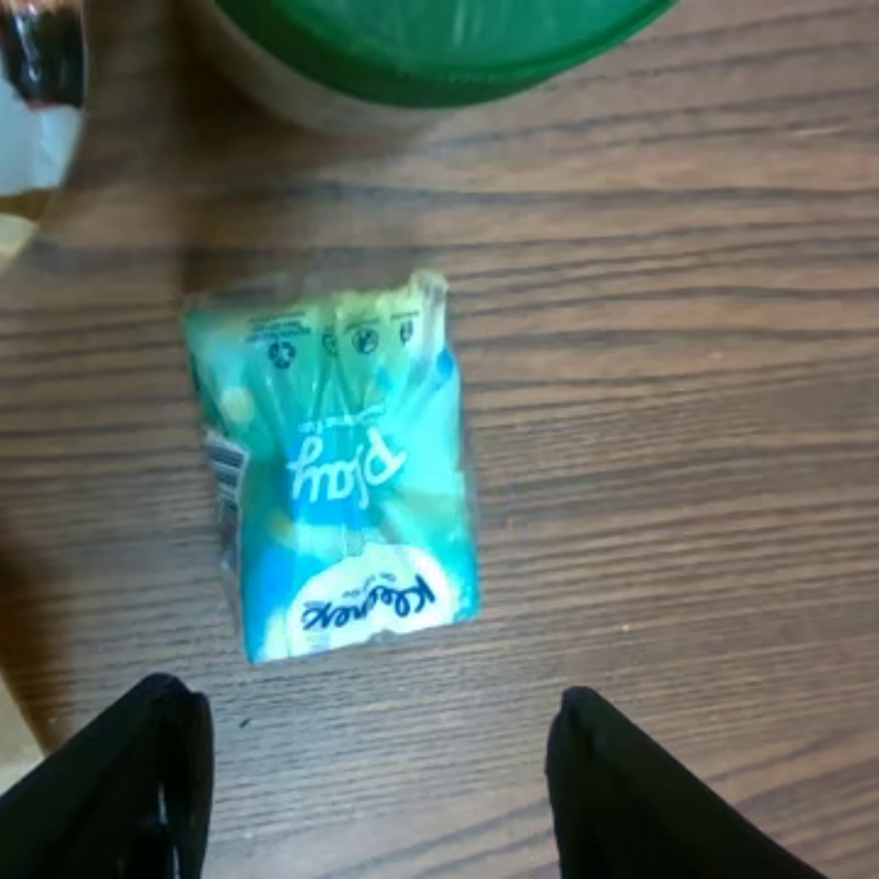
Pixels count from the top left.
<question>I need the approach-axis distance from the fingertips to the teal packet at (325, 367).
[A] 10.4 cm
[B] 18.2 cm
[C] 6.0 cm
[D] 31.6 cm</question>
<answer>[C] 6.0 cm</answer>
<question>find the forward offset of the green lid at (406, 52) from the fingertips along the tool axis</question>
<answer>1.7 cm</answer>
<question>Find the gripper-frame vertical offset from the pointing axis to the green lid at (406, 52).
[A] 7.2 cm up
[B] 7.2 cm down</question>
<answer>[A] 7.2 cm up</answer>
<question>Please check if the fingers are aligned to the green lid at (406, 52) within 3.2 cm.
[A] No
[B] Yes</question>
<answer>[A] No</answer>
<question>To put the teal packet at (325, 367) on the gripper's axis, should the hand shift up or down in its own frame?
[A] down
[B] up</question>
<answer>[B] up</answer>
